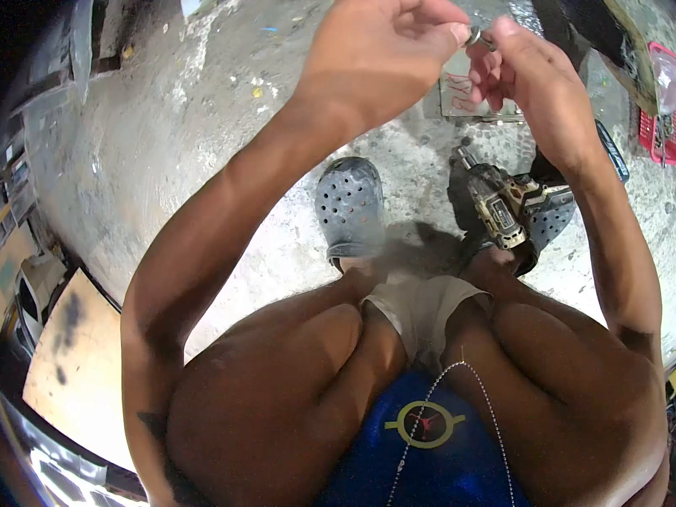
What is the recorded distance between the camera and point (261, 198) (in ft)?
0.495

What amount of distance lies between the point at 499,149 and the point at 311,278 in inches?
18.98

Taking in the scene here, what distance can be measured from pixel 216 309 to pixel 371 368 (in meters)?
0.802

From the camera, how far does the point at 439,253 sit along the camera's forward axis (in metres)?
0.481

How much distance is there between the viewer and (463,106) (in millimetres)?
274

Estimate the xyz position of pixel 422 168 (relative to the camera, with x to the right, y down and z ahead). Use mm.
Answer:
(132, -137, 385)

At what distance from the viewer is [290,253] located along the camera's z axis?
1.887 ft

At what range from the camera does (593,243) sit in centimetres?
16.0

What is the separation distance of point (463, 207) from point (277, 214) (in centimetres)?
35.4

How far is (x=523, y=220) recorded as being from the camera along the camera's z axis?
11.29 inches

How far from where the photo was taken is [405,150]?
371mm

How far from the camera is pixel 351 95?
0.359ft

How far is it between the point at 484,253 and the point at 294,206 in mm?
356

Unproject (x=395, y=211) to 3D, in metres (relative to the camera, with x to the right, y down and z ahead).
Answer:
(0.100, -0.076, 0.447)

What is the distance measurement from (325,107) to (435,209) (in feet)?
1.169

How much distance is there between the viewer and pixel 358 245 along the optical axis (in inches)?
16.18

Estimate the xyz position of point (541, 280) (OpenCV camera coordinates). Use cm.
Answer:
(45.7, 5.8, 45.5)

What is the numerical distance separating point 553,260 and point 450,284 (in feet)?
1.010
